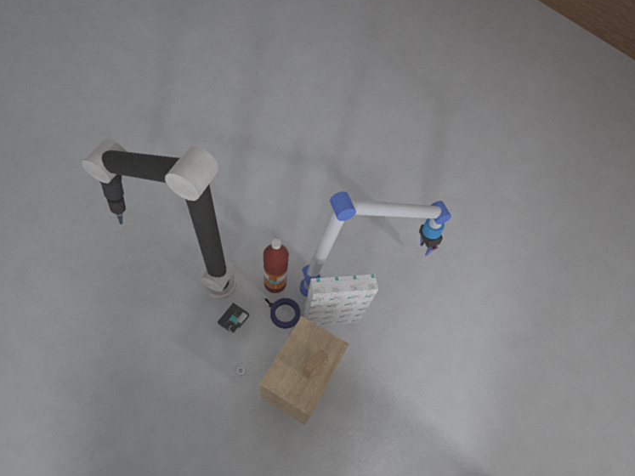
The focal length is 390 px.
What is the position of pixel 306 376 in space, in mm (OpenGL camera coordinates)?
(-33, -404, -1123)

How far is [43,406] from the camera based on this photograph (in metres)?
1.212

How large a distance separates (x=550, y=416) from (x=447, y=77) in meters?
1.843

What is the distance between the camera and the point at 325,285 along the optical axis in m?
1.199

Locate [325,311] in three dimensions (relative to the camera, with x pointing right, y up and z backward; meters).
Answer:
(0.025, -0.251, -1.322)

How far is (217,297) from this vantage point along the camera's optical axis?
144.0 centimetres

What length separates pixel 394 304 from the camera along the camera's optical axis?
152.6 centimetres

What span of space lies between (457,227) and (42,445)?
1723 millimetres

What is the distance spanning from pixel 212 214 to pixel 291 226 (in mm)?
634

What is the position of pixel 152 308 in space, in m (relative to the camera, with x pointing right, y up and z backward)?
(-0.609, -0.259, -1.416)

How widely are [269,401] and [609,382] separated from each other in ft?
4.119

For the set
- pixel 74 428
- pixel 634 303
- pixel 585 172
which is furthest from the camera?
pixel 585 172

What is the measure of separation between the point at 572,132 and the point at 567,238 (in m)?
0.758

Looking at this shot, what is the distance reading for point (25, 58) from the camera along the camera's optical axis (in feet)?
6.710

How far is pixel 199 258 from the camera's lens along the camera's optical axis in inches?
60.65

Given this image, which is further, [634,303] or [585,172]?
[585,172]

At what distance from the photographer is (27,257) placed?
1.466 meters

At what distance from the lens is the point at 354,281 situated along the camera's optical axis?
1.216 metres

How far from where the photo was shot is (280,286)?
1461mm

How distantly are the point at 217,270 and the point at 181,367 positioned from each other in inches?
14.11

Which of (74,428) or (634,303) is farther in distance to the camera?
(634,303)

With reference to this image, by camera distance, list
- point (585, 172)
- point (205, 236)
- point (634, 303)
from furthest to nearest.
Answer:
1. point (585, 172)
2. point (634, 303)
3. point (205, 236)

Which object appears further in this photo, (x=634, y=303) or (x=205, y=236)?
(x=634, y=303)
